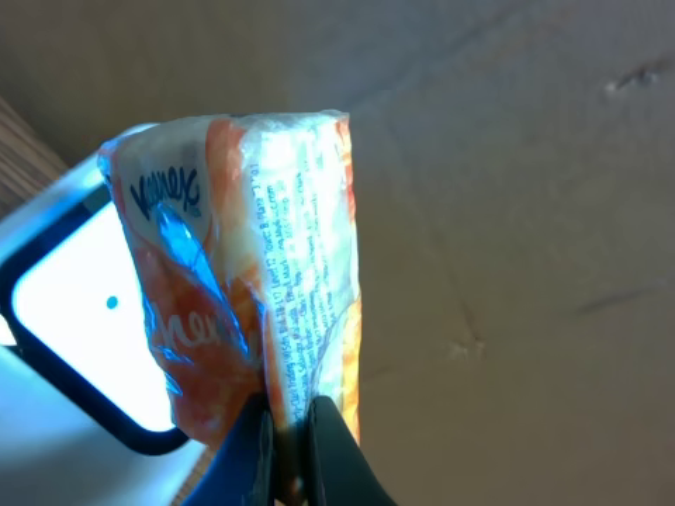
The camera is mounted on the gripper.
- What distance separates point (x=206, y=70) from the camera?
A) 7.9 inches B) 3.8 inches
- A)
- Which is the far one, point (x=388, y=26) or point (x=668, y=259)?
A) point (x=668, y=259) B) point (x=388, y=26)
- A)
- What's the distance from my viewpoint to point (x=397, y=326)?
A) 21.1 inches B) 10.4 inches C) 43.0 inches D) 87.5 inches
- B)
